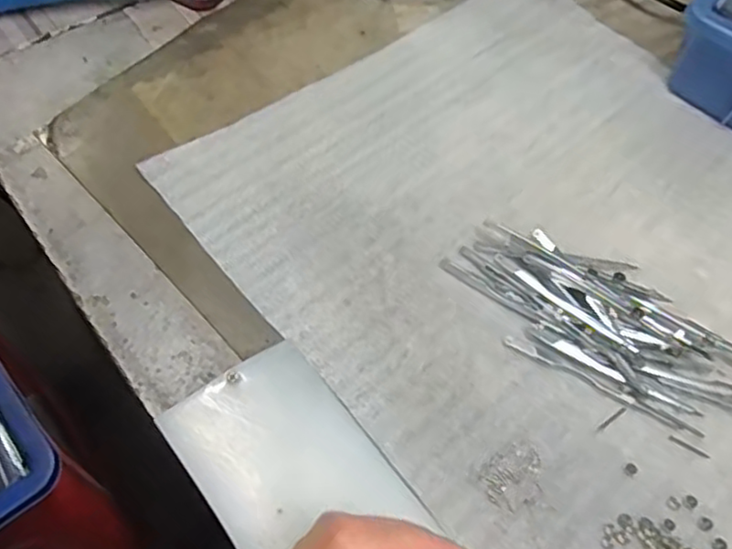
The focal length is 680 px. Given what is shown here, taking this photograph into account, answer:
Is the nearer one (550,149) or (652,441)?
(652,441)

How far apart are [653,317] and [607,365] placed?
0.043 m

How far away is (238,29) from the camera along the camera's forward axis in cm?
55.3

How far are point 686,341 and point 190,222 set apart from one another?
321mm

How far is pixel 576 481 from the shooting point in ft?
1.332

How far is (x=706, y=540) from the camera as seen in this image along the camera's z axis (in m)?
0.399

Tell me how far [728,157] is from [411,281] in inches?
10.58

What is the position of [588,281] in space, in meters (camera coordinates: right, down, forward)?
(0.138, 0.004, 0.455)

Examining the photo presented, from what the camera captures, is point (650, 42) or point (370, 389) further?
point (650, 42)

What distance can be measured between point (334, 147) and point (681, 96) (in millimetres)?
276

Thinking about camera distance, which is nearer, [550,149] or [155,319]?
[155,319]

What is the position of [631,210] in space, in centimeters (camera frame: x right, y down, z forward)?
(18.4, -4.6, 50.9)

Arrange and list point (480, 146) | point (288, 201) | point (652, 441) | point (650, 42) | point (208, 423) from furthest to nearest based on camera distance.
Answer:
1. point (650, 42)
2. point (480, 146)
3. point (288, 201)
4. point (652, 441)
5. point (208, 423)

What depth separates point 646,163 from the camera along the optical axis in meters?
0.531

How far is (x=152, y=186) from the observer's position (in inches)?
18.02

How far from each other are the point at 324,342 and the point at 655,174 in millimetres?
281

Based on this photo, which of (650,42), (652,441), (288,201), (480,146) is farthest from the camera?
(650,42)

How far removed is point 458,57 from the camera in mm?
564

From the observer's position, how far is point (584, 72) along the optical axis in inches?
22.46

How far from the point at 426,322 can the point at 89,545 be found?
39.1 cm

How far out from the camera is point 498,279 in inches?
18.18

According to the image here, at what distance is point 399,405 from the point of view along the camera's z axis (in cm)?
41.2

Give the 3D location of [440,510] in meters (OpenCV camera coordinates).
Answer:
(0.038, 0.128, 0.384)
